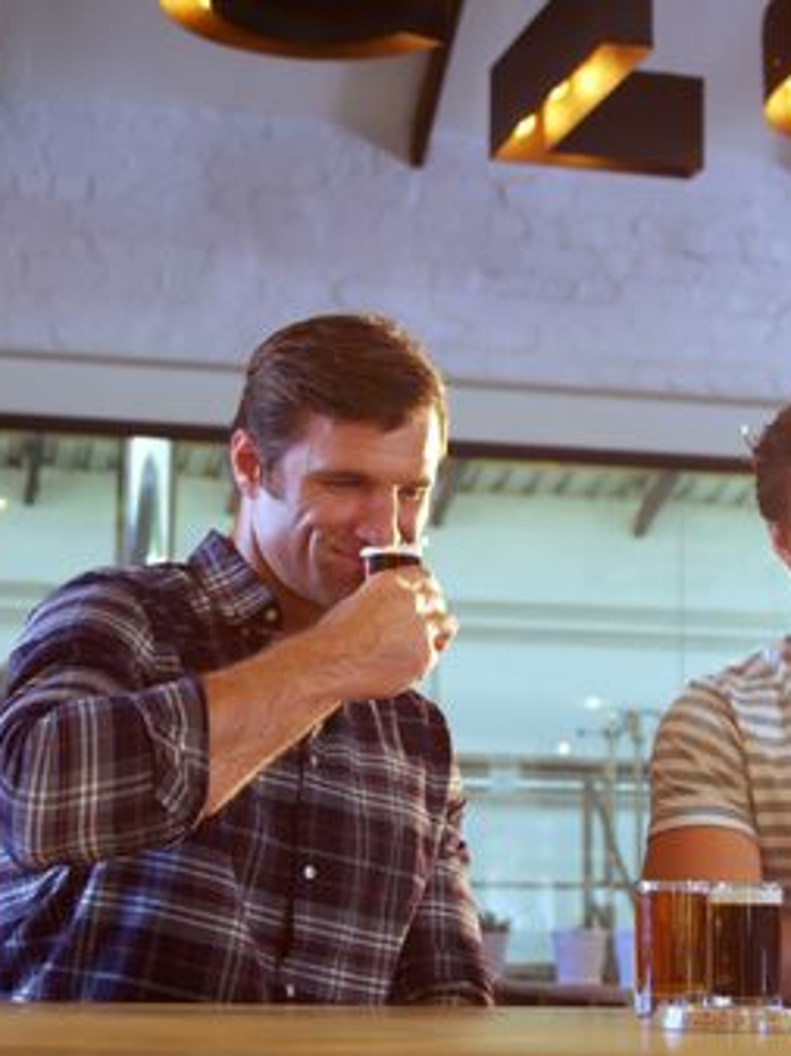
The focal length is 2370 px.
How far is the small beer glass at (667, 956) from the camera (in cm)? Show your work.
Opposite edges: (651, 880), (650, 1016)
Physical size: about 9.6 cm
Size in the image = sqrt((651 - 650)^2 + (1016 - 880)^2) = 136 px
Distance from the camera = focal length * physical size / size in the image = 2370 * 9.6 / 136 = 167.3 cm
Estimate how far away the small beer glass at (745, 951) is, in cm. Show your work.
Opposite edges: (745, 883), (745, 1005)
Physical size: about 8.4 cm
Size in the image = 1005 - 883 = 122 px
Distance from the camera = focal length * physical size / size in the image = 2370 * 8.4 / 122 = 163.2 cm
